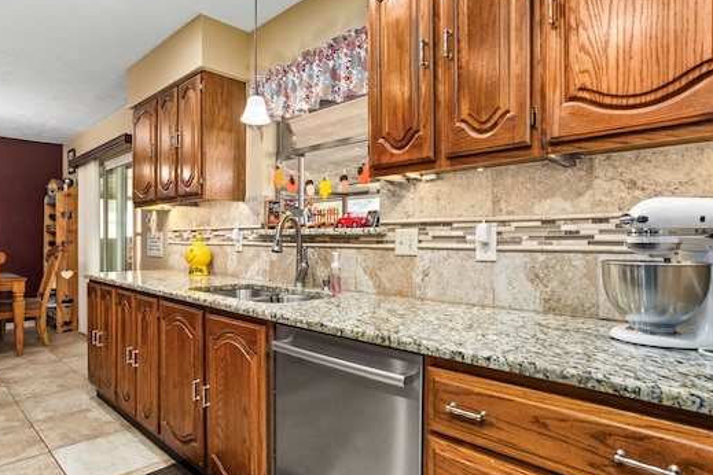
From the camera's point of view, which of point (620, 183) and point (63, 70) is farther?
point (63, 70)

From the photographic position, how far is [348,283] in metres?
2.24

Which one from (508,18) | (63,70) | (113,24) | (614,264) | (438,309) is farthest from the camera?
(63,70)

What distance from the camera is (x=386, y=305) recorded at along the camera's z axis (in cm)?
175

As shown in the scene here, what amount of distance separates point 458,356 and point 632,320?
45 centimetres

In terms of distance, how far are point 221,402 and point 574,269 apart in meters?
1.40

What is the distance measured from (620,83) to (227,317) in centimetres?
150

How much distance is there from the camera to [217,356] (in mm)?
1813

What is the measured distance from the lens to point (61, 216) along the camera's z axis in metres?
5.33

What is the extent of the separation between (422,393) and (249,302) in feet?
2.85

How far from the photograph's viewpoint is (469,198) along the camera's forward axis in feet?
5.86

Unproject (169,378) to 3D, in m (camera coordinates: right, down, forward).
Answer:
(-0.91, 0.68, 2.14)

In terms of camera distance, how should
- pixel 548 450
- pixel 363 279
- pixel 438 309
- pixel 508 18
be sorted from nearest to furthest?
1. pixel 548 450
2. pixel 508 18
3. pixel 438 309
4. pixel 363 279

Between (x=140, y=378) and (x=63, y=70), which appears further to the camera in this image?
(x=63, y=70)

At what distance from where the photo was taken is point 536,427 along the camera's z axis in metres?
0.96

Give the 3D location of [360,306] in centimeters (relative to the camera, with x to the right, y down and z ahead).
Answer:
(1, 26, 171)

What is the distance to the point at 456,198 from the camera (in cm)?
182

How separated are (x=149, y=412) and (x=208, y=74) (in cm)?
202

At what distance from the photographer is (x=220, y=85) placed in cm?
286

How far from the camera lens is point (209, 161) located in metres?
2.78

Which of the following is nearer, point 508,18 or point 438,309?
point 508,18

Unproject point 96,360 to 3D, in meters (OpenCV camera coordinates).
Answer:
(-1.76, 0.83, 2.95)

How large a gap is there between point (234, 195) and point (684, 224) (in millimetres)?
2384
